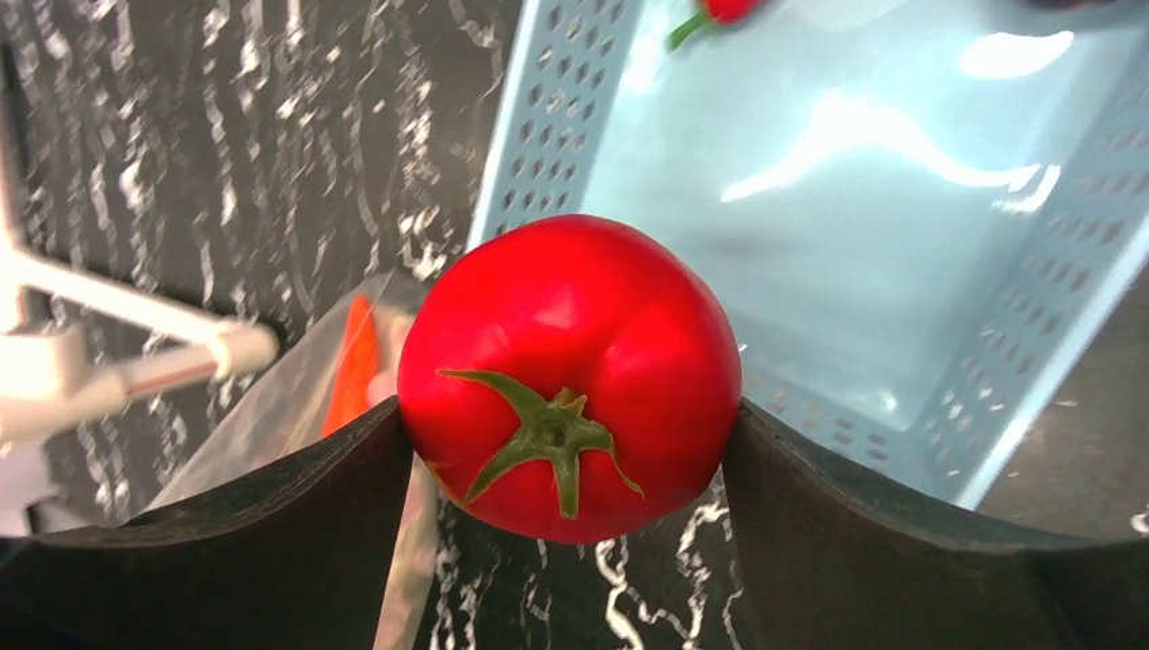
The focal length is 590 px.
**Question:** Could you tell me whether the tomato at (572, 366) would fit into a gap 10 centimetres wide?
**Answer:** Yes.

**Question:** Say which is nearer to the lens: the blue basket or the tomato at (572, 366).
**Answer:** The tomato.

